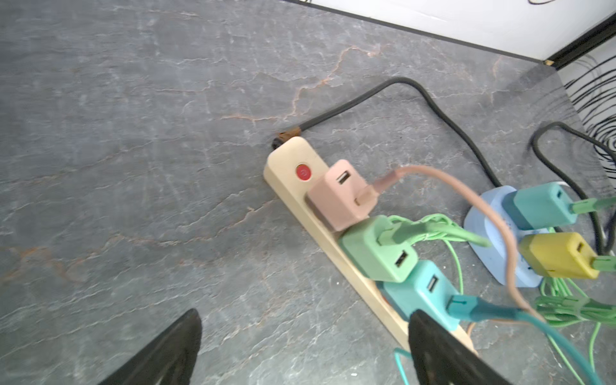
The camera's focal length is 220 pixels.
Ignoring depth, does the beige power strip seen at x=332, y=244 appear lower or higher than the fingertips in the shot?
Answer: higher
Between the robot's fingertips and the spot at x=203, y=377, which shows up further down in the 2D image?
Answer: the spot at x=203, y=377
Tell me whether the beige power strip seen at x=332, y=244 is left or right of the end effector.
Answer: right
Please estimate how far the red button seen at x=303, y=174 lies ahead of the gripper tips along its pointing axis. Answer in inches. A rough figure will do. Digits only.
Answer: 5
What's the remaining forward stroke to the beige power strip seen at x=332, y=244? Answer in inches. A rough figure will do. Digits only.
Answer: 3
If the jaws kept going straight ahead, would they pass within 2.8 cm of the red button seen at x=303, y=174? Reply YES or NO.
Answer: YES
